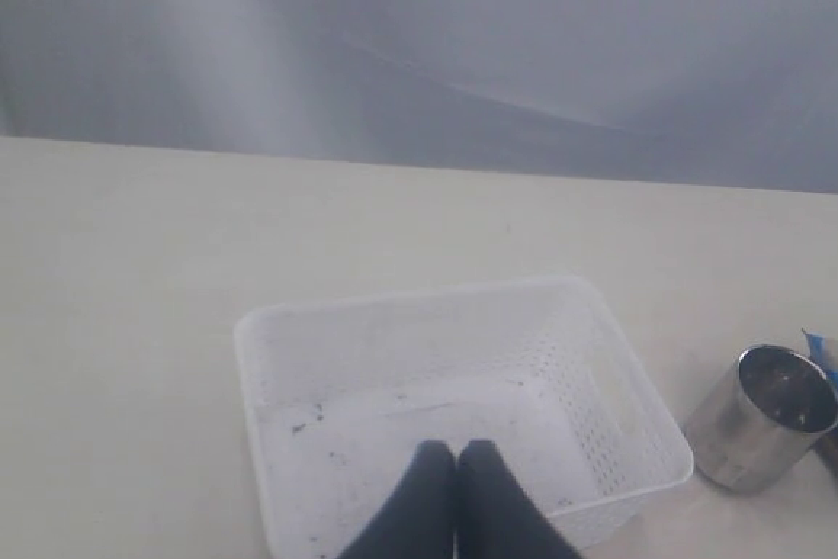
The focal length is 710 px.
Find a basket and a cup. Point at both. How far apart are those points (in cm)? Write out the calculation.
Basket: pixel (639, 436), depth ≈ 42.4 cm
Cup: pixel (761, 415), depth ≈ 42.9 cm
Gap in the image plane ≈ 7.4 cm
Depth gap = 42.9 − 42.4 = 0.5 cm
Straight-line distance = √(gap in the image plane² + depth gap²) = √(7.4² + 0.5²) = 7.4 cm
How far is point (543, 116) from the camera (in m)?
0.98
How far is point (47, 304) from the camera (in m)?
0.47
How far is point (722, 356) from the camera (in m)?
0.58
